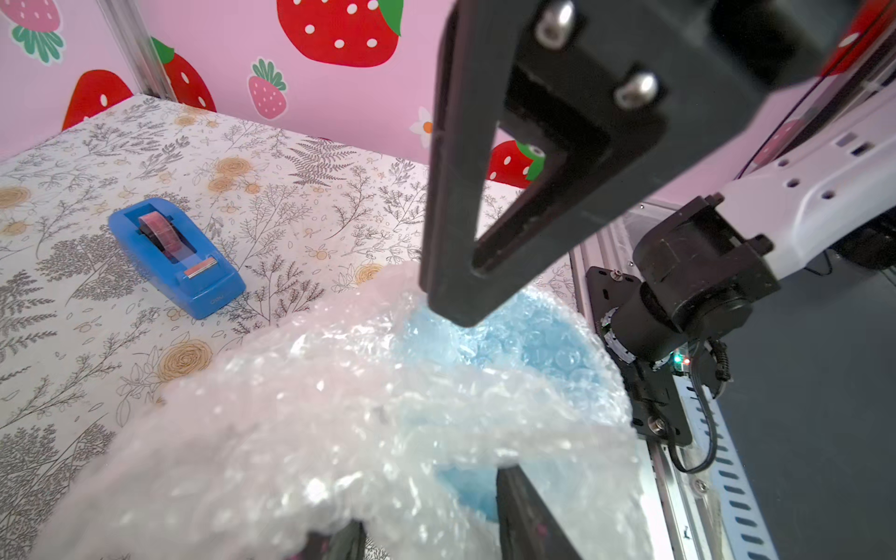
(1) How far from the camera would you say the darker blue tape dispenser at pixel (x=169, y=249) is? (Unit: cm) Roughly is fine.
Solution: I'd say 28 centimetres.
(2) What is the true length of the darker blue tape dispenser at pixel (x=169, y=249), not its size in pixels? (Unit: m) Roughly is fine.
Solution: Roughly 0.12 metres at its longest.
